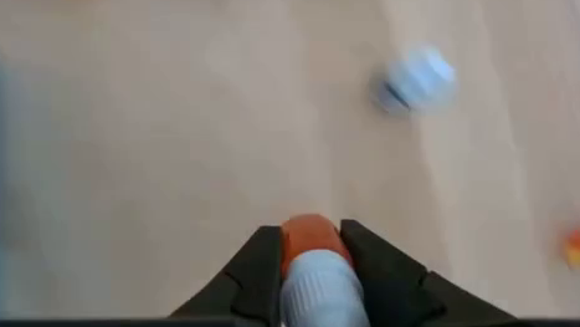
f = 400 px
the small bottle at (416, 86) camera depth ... 16.3 cm
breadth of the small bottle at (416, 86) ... 2.2 cm
